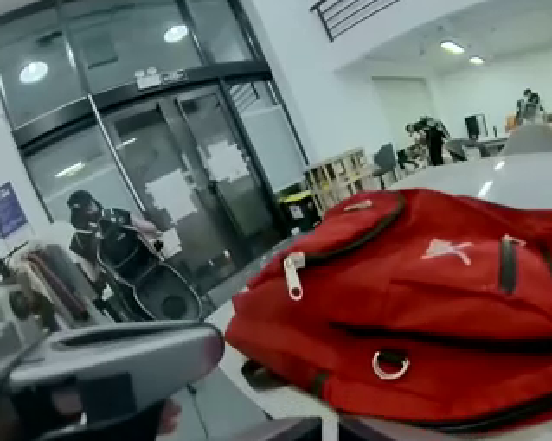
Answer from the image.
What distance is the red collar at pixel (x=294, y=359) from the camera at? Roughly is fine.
I don't see the red collar anywhere in the frame.

